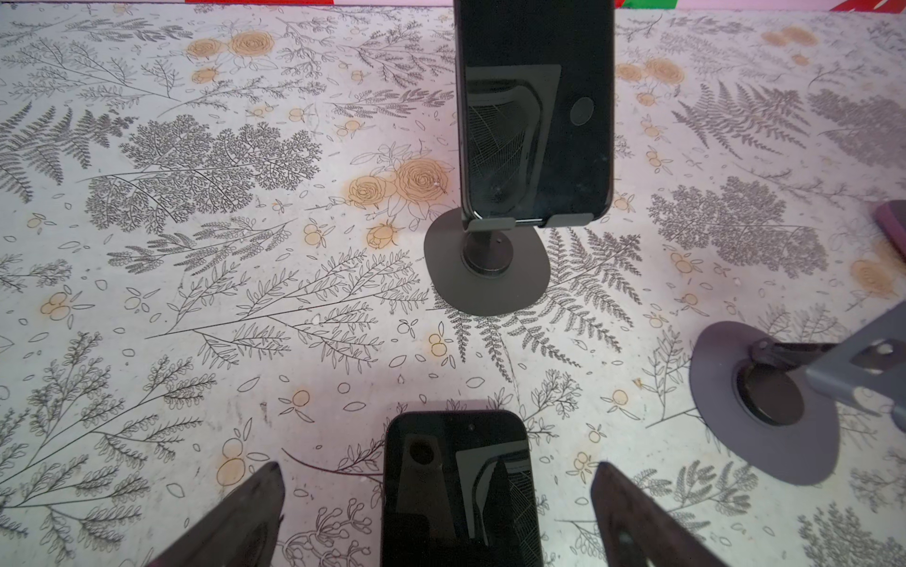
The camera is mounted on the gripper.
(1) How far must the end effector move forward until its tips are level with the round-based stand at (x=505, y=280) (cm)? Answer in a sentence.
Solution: To be level with the round-based stand at (x=505, y=280), the gripper must still advance 11.9cm.
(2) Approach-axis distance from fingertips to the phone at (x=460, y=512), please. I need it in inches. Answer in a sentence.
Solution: Only counting the approach direction, the phone at (x=460, y=512) is forward of the fingertip plane by 1.0in.
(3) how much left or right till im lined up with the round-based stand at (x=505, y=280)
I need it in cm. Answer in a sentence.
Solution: The lateral move that lines the hand up with the round-based stand at (x=505, y=280) is 4.0cm to the right.
